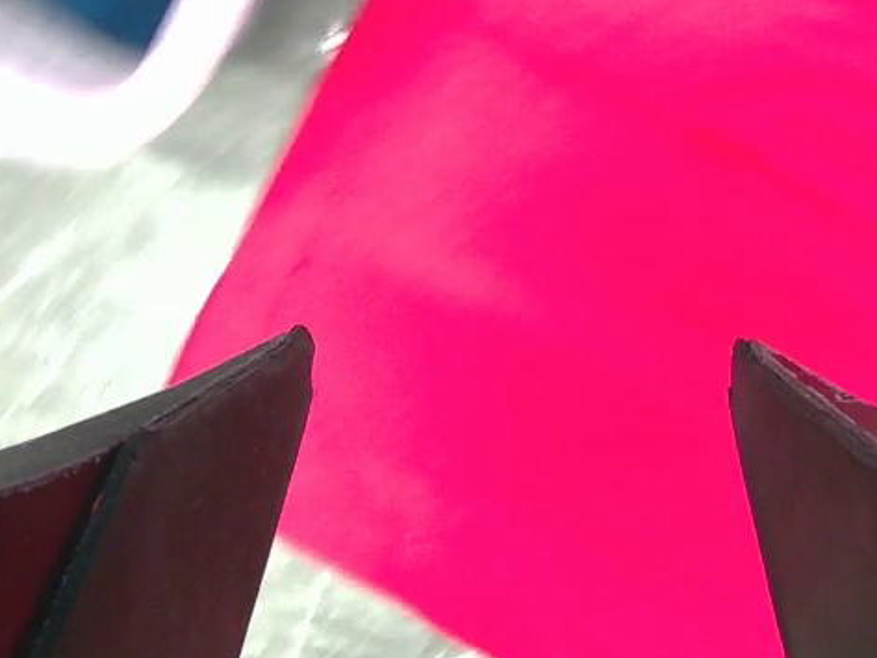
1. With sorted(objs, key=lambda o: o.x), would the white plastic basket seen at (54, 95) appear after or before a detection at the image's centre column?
Before
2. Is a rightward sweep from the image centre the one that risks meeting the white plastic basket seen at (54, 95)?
No
